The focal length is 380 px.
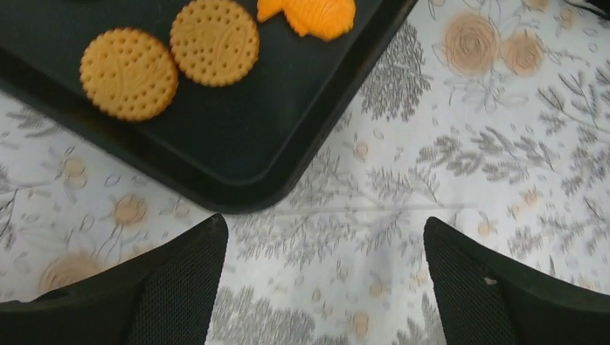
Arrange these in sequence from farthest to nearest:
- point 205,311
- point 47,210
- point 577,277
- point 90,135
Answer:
point 577,277
point 47,210
point 90,135
point 205,311

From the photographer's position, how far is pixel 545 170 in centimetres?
25.9

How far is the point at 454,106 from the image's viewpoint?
0.24m

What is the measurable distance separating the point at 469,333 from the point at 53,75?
0.768 ft

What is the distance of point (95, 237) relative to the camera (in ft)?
0.75

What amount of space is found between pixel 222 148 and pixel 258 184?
3.0 centimetres

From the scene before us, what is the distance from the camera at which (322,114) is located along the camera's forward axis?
0.730 feet

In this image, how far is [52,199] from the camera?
8.81 inches

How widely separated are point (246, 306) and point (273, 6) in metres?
0.18

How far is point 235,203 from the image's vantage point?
21.8 centimetres

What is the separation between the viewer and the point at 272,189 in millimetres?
221

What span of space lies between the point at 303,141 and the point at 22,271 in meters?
0.18

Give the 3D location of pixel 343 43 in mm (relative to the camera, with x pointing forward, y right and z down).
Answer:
(229, 24, -79)

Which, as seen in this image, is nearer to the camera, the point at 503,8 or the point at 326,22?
the point at 326,22

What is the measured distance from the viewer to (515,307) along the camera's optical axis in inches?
2.93

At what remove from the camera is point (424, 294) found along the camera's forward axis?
0.26m

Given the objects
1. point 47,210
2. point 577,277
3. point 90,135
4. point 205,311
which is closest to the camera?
point 205,311

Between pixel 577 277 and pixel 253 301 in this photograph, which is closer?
pixel 253 301

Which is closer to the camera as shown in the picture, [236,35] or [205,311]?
[205,311]

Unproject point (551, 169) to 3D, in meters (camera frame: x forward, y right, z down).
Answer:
(0.259, 0.180, -0.003)

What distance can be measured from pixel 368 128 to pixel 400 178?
0.04 metres

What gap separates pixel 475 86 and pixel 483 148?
0.04 meters

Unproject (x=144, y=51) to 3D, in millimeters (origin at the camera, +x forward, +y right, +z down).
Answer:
(207, -85, -65)
